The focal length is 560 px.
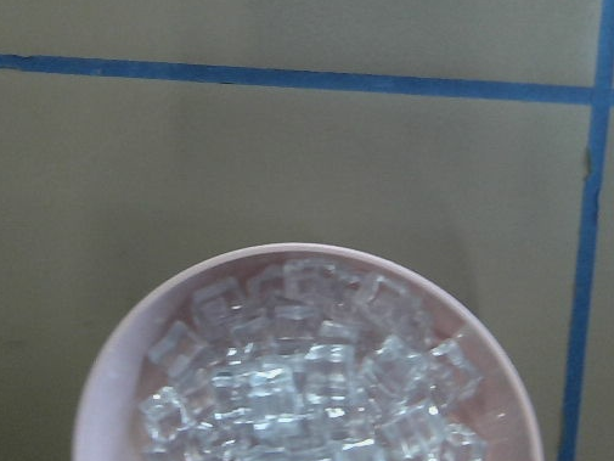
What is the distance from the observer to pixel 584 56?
0.320 meters

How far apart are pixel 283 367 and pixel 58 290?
159mm

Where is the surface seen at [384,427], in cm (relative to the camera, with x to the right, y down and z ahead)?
(3.9, 9.9, 28.7)

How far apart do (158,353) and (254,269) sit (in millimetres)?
67

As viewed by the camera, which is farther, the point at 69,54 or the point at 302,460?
the point at 69,54

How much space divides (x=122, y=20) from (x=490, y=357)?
0.272 m

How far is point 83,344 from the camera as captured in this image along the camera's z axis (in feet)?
1.131

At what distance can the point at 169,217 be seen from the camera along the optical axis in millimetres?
336

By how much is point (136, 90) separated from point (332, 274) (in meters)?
0.163

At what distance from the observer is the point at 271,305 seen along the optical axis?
0.293 meters

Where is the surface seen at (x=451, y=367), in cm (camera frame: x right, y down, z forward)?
(7.1, 6.8, 28.1)

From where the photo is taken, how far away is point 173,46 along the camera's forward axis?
327mm

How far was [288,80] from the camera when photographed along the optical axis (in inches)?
12.87

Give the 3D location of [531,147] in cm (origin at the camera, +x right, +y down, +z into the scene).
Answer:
(12.8, -4.7, 32.5)

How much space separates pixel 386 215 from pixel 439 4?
124 millimetres

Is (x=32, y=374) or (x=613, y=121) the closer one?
(x=613, y=121)

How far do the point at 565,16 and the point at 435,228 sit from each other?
0.455ft

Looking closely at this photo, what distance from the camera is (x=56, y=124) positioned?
0.334 m

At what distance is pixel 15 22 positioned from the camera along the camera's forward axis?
0.329 m

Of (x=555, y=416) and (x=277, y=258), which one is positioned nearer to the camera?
(x=277, y=258)

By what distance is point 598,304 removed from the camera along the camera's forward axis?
331 millimetres

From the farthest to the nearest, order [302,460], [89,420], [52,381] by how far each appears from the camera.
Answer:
[52,381] → [302,460] → [89,420]

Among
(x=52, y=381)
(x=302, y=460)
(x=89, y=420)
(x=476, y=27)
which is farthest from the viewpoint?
(x=52, y=381)
